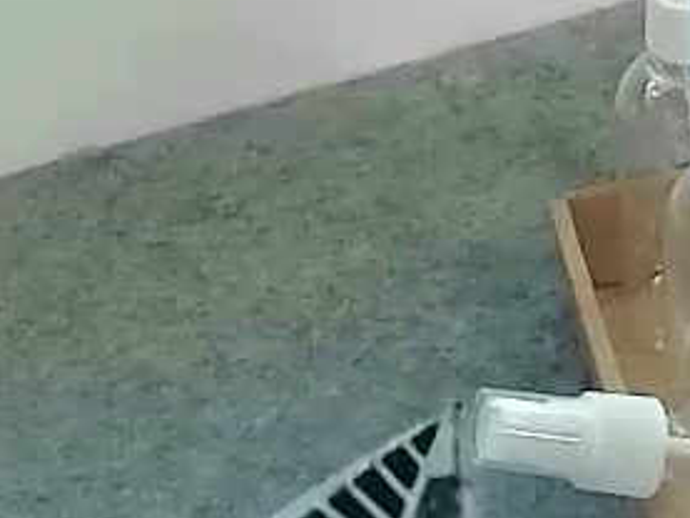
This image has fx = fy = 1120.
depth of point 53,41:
46.2 cm
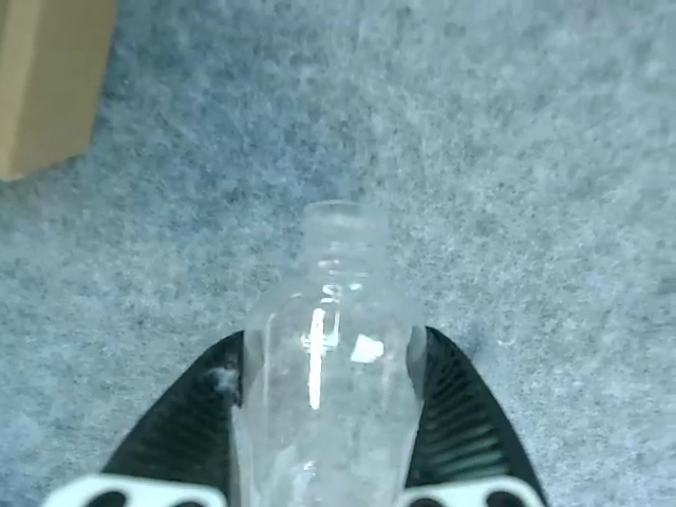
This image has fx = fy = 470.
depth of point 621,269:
15.9 cm
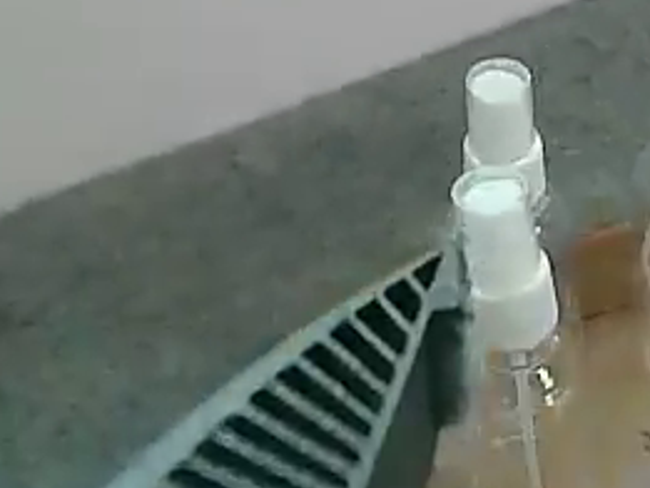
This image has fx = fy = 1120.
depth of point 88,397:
42.7 cm
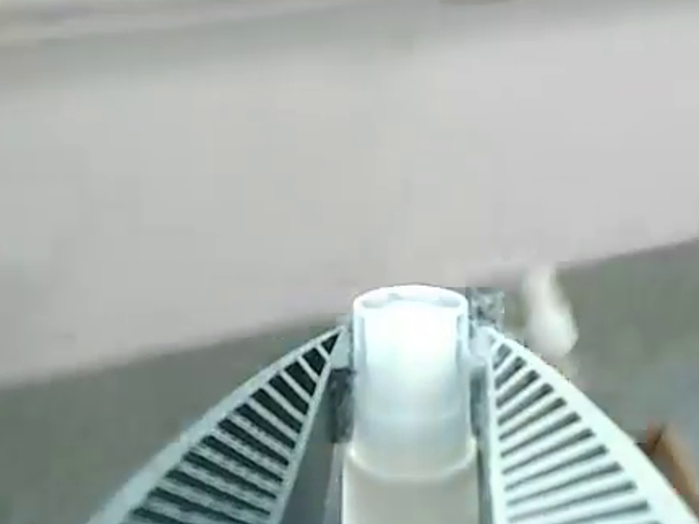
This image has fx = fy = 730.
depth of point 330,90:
46.1 cm
